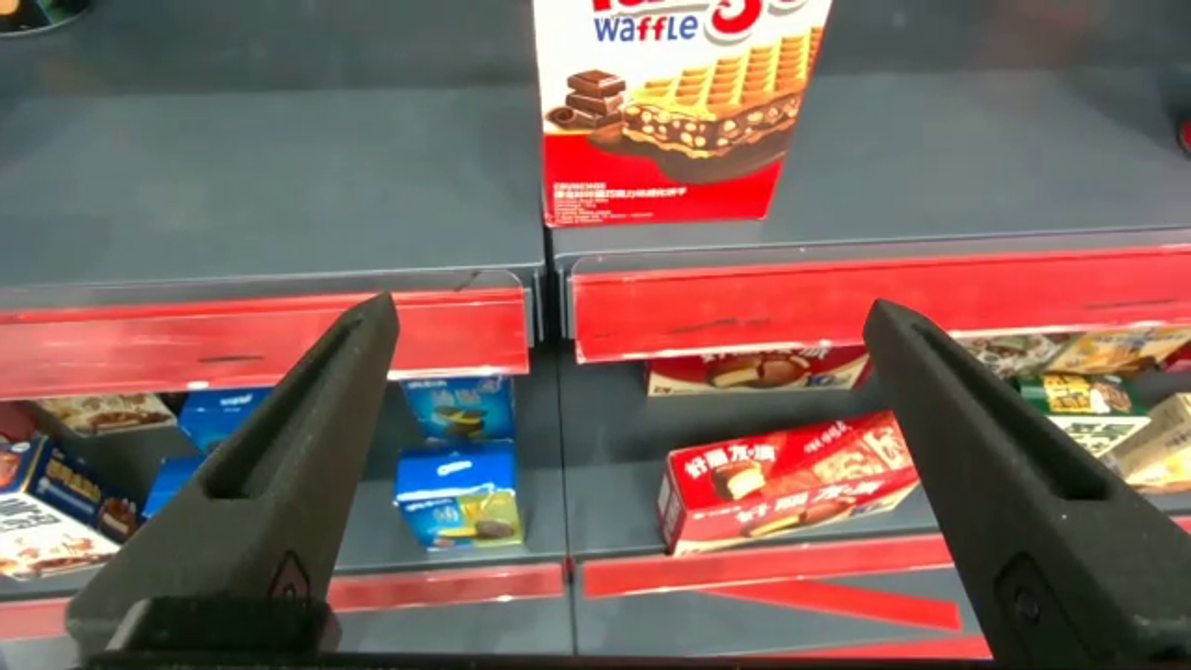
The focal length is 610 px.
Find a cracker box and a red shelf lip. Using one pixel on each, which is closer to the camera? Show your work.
Cracker box: at (676, 75), depth ≈ 20.6 cm
Red shelf lip: at (652, 313), depth ≈ 25.6 cm
Compare the depths: 20.6 < 25.6
Answer: cracker box
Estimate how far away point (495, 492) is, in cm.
48.9
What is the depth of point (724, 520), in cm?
51.7
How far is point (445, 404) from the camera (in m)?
0.579
